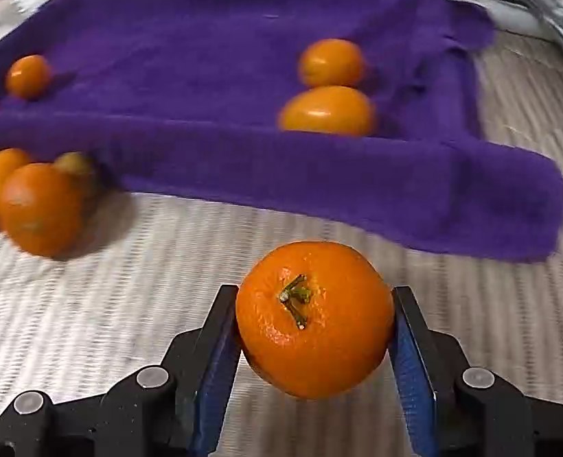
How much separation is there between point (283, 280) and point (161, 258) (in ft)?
0.28

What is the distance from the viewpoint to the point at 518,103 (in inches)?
8.77

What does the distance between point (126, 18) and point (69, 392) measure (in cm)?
30.4

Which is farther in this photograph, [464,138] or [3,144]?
[3,144]

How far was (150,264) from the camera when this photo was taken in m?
0.17

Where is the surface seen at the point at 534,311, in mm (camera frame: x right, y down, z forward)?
(96, 34, 140)

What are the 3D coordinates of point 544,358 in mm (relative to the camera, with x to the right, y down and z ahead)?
(94, 50, 128)

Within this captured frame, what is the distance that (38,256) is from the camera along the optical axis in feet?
0.54

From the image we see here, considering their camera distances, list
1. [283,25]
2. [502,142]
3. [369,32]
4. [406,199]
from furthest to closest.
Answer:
[283,25], [369,32], [502,142], [406,199]

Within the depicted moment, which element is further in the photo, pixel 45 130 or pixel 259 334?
pixel 45 130

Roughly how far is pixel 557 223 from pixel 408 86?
0.355 feet

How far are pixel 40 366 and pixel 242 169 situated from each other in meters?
0.12

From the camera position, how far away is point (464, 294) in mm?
149

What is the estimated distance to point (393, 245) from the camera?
0.545 feet

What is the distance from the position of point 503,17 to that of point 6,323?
1.250ft

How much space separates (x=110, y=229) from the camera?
18.2 centimetres

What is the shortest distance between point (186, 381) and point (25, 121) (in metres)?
0.17

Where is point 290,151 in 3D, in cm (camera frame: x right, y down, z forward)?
(0.3, -2.9, 15.8)

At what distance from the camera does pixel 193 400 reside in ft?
0.25

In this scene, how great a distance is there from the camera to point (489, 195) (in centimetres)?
14.8

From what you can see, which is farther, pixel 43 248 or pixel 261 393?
pixel 43 248

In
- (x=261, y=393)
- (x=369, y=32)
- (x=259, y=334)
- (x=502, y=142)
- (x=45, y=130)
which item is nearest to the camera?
(x=259, y=334)

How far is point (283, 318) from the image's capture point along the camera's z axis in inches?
3.79
